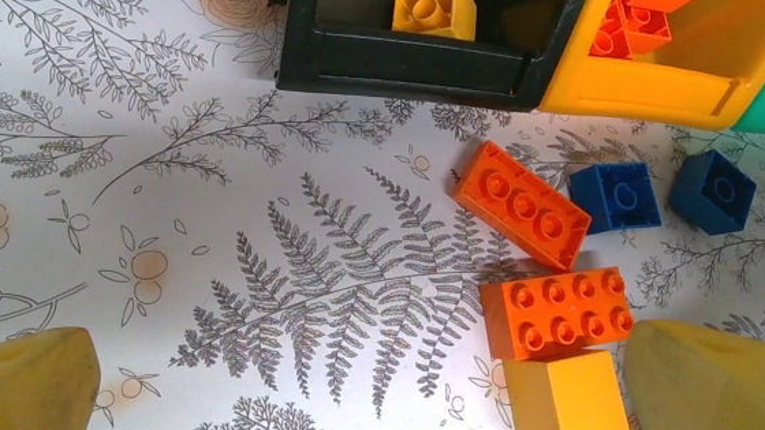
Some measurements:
Input: Ignoring left-right and up-down, how far ahead of the fingers along the gripper's axis is the black bin at (x=414, y=64)?
A) 8.0 centimetres B) 14.4 centimetres C) 4.5 centimetres D) 25.8 centimetres
Output: B
Input: Give the end-effector-frame move to the smooth-sided yellow block at (x=567, y=412), all three parts.
A) 8.1 centimetres to the right, then 10.5 centimetres up, then 6.9 centimetres forward B) 8.1 centimetres to the left, then 10.5 centimetres down, then 6.9 centimetres forward C) 8.1 centimetres to the right, then 10.5 centimetres down, then 6.9 centimetres forward D) 8.1 centimetres to the left, then 10.5 centimetres up, then 6.9 centimetres forward
Output: C
Input: Ignoring left-right and up-down, how far ahead of the fingers along the gripper's axis is the orange bin at (x=646, y=92)?
A) 17.3 centimetres B) 34.9 centimetres
Output: A
Input: Q: in the gripper's frame, how should the end effector translate to align with the black bin at (x=414, y=64)?
A) 2.4 centimetres to the right, then 0.9 centimetres up B) 2.4 centimetres to the left, then 0.9 centimetres up
Output: A
Input: how much left or right till im lined up with the orange bin at (x=646, y=92)
A) 14.0 centimetres to the right B) 14.0 centimetres to the left
Output: A
